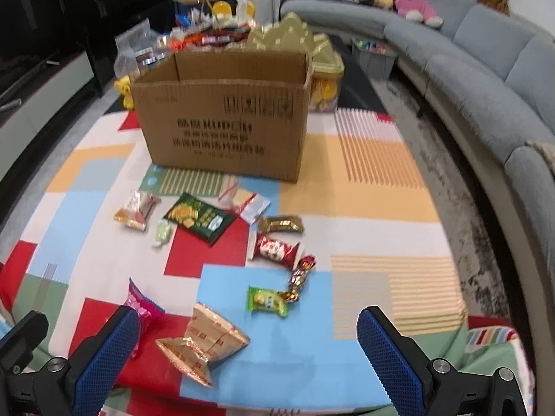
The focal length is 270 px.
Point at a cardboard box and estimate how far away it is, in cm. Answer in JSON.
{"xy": [218, 110], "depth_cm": 30.4}
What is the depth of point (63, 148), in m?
1.237
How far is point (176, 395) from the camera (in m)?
0.231
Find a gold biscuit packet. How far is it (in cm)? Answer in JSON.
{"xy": [211, 338], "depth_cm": 23.5}
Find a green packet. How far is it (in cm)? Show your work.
Location: (199, 217)
Edges: (190, 232), (207, 203)
Size in the image = sqrt((207 - 190)^2 + (232 - 203)^2) = 34 px
True size: about 4.5 cm
Depth = focal length * true size / size in the image = 270 * 4.5 / 34 = 35.7 cm
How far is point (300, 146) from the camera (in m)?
0.326
